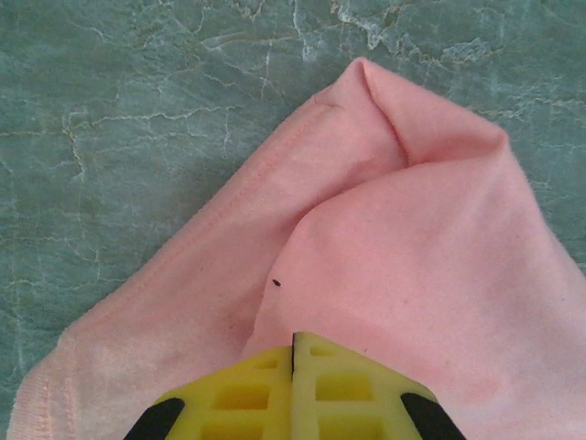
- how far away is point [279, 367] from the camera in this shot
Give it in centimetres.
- ~7.6 centimetres.
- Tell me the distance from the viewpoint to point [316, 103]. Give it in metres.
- ~0.124 metres.
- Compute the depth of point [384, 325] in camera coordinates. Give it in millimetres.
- ~126 millimetres.
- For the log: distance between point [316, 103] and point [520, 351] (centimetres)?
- ~11.9 centimetres.
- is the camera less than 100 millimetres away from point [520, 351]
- No.
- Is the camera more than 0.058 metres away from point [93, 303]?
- Yes.
